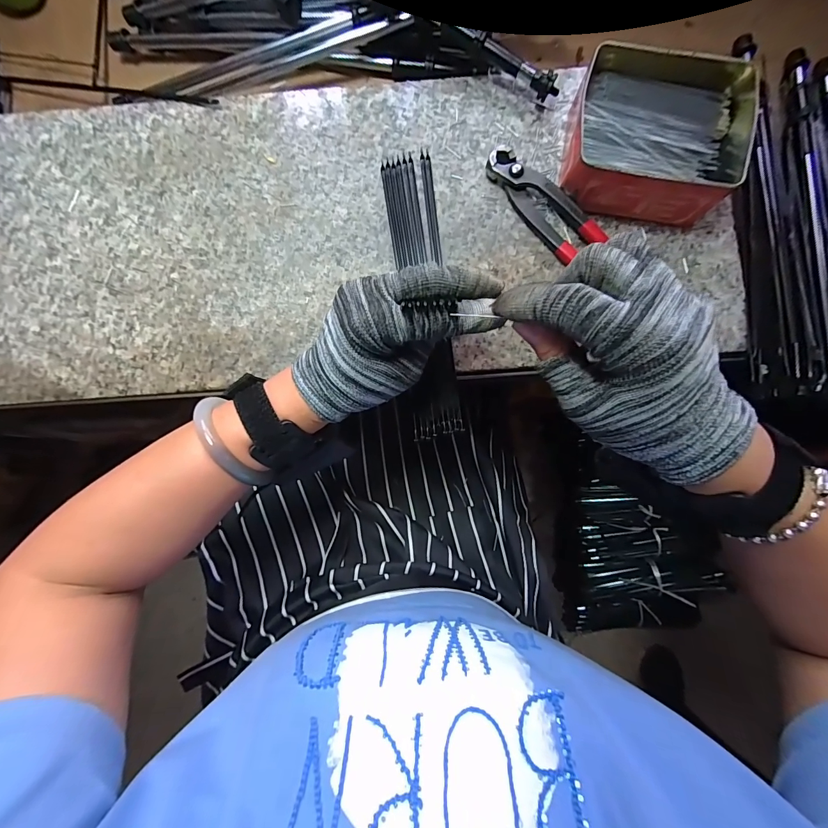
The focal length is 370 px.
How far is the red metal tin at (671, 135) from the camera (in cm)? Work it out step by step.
Edges: (570, 117), (753, 146)
Real span ~ 14.4 cm
Span in the image = sqrt((753 - 570)**2 + (146 - 117)**2) = 185 px
Depth = focal length * real span / span in the image = 370 * 14.4 / 185 = 28.8 cm
